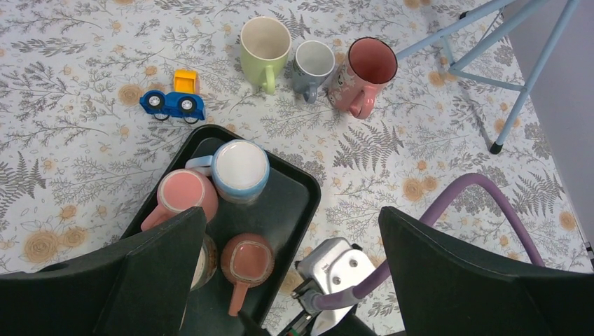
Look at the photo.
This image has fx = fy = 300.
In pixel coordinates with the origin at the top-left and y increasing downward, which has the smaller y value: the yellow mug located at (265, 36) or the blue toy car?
the yellow mug
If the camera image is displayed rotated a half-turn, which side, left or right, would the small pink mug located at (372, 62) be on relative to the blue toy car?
left
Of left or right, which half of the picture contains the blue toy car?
left
